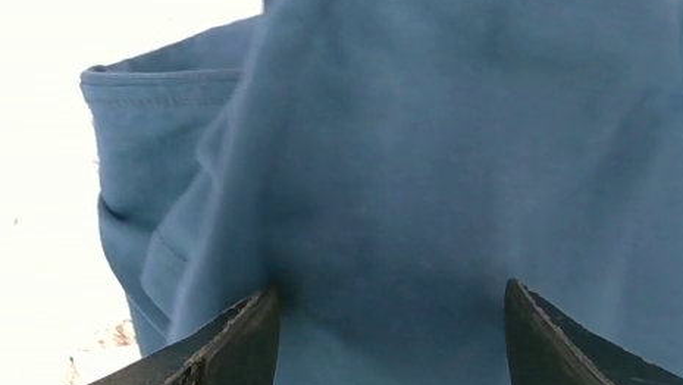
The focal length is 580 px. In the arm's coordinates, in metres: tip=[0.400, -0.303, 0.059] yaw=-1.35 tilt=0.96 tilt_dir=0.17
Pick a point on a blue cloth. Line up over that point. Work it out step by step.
Blue cloth: pixel (483, 87)
Spot straight below the gripper: (389, 300)
Gap right in the picture ≈ 0.024 m
Gap up in the picture ≈ 0.054 m
Picture right, in the arm's axes = (cos(yaw), sin(yaw)) = (cos(-1.35), sin(-1.35)) = (0.219, -0.976)
Picture up, in the arm's axes = (-sin(yaw), cos(yaw)) = (0.976, 0.219)
Move = gap right * picture right + gap up * picture up = 0.024 * (0.219, -0.976) + 0.054 * (0.976, 0.219) = (0.058, -0.012) m
Goal = tip + move = (0.400, -0.303) + (0.058, -0.012) = (0.458, -0.315) m
Distance to move = sqrt(0.058^2 + (-0.012)^2) = 0.059 m
Lined up to begin with (within 0.02 m)? 0.059 >= 0.02, so no
